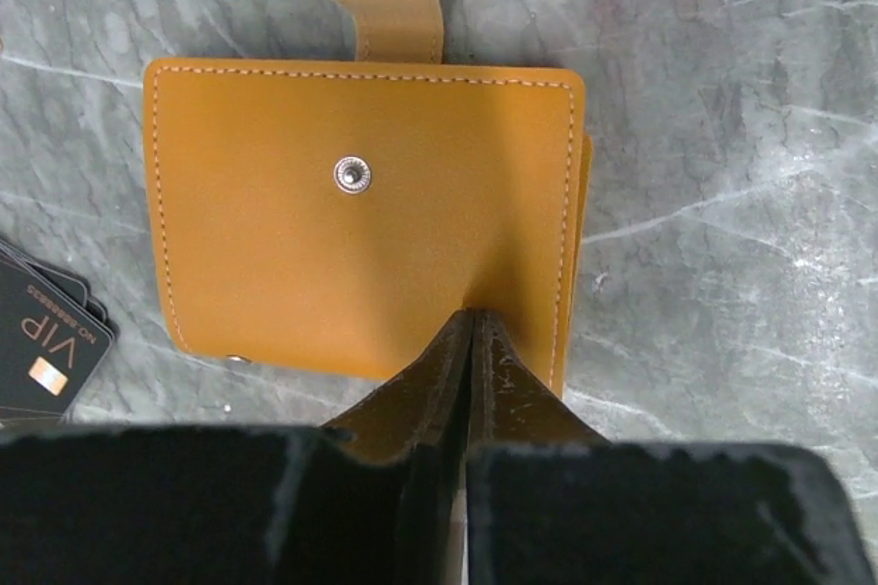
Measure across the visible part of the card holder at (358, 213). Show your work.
Physical span ≈ 10.7 cm
Edges: (144, 129), (589, 171)
Span in the image = √((589 − 144)² + (171 − 129)²) = 447 px
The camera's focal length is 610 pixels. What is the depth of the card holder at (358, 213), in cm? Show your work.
Distance = focal length × physical span / span in the image = 610 × 10.7 / 447 = 14.6 cm
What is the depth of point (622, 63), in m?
0.142
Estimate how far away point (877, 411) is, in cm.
15.5
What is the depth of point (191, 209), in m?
0.149
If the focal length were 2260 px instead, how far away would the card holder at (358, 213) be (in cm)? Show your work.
Distance = focal length × physical span / span in the image = 2260 × 10.7 / 447 = 54.1 cm
